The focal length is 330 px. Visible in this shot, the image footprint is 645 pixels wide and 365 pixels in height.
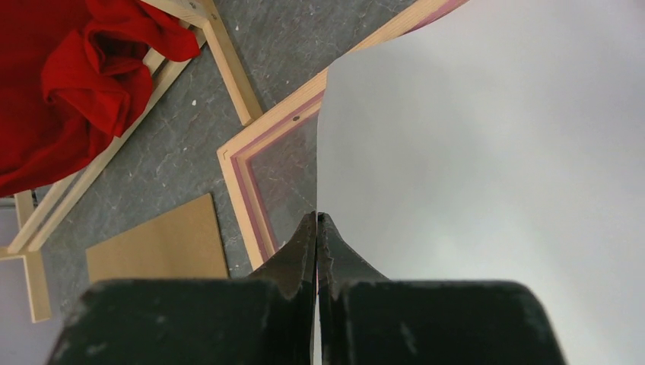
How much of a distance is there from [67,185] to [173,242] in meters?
0.233

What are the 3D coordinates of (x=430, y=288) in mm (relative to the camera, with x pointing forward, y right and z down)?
(33, 11, 11)

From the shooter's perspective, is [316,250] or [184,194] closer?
[316,250]

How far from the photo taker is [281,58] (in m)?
0.315

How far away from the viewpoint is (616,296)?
0.182 meters

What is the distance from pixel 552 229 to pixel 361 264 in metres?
0.170

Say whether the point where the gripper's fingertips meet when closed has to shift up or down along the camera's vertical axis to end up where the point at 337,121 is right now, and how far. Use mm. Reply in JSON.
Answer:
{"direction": "up", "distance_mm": 68}

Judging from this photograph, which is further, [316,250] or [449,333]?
[316,250]

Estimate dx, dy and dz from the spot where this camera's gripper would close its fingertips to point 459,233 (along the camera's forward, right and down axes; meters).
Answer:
(0.076, 0.097, 0.017)

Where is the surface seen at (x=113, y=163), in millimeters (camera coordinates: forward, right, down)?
(477, -302, -29)

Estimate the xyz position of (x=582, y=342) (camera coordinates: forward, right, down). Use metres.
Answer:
(0.188, 0.151, 0.092)

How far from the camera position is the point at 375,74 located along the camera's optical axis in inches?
9.96

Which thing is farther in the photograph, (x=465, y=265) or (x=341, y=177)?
(x=341, y=177)

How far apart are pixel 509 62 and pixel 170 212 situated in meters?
0.374

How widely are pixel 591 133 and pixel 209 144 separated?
1.090 feet

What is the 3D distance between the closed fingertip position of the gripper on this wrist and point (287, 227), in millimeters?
162

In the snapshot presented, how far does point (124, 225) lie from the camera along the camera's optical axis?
0.456m

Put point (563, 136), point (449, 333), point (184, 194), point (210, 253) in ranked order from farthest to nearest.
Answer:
1. point (184, 194)
2. point (210, 253)
3. point (563, 136)
4. point (449, 333)

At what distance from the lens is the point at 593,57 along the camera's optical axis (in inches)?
7.40

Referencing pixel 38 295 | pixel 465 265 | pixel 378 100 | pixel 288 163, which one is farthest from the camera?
pixel 38 295

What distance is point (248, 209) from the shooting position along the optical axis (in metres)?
0.309

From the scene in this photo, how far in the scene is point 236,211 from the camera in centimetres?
31.3

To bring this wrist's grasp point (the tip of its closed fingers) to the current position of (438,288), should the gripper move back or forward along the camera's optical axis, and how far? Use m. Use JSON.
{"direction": "back", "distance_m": 0.117}

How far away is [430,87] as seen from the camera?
0.774 feet

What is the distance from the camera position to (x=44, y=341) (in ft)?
1.933
